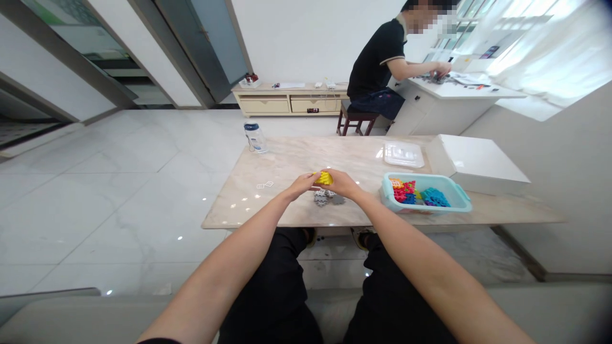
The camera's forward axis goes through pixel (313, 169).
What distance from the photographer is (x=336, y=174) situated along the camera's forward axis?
46.4 centimetres

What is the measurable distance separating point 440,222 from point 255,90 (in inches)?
83.71

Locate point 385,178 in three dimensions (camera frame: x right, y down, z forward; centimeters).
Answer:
(26.2, 4.4, 55.3)

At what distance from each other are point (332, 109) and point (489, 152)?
1620mm

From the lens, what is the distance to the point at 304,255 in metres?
0.790

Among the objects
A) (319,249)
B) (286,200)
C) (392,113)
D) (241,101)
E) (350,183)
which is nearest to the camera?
(286,200)

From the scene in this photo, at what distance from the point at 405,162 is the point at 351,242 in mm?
692

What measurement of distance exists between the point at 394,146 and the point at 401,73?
54.8 centimetres

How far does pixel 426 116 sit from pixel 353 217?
99.4 centimetres

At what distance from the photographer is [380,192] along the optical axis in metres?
0.630

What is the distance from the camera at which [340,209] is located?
58.3 centimetres

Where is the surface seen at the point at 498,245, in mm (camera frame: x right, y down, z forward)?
(1096, 602, 894)

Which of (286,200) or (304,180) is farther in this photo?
(304,180)

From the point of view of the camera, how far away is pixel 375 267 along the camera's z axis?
0.338 meters

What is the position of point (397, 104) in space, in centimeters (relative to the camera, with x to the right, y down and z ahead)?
(65.4, -66.5, 117.4)

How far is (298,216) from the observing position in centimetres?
57.0

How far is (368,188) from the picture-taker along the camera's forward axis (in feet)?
2.144

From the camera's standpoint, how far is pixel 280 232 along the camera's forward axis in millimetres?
384

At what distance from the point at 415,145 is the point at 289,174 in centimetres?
76.8

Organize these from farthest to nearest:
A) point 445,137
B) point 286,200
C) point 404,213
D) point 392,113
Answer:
1. point 392,113
2. point 445,137
3. point 404,213
4. point 286,200

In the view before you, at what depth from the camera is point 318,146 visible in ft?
2.922

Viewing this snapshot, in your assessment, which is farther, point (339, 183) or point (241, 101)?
point (241, 101)
